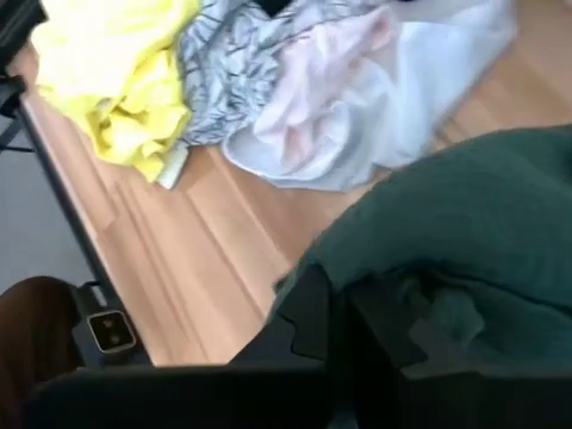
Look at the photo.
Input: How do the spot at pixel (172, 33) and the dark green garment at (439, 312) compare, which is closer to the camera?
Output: The dark green garment at (439, 312) is nearer the lens.
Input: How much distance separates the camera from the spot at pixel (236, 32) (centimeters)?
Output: About 35.0 cm from the camera.
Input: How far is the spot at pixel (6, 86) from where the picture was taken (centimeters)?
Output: The depth is 53.8 cm.
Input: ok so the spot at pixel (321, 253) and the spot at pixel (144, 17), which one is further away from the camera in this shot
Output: The spot at pixel (144, 17) is further.
